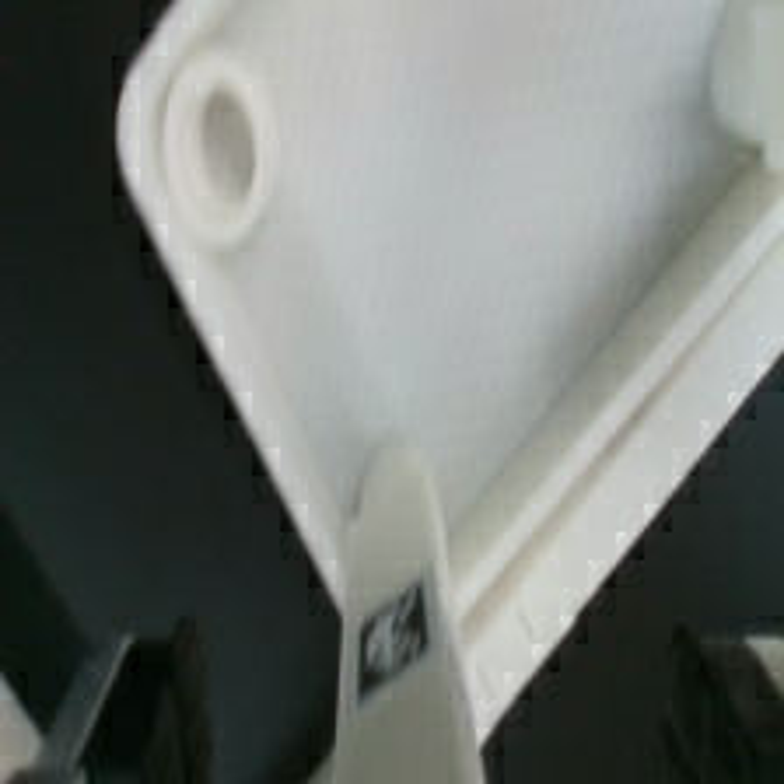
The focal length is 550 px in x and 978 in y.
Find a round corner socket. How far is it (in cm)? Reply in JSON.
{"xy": [222, 141], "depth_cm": 20.2}
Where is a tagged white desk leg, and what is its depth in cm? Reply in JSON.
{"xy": [404, 715], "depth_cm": 13.6}
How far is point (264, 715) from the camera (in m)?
0.247
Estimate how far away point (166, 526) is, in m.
0.230
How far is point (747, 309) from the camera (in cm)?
19.4
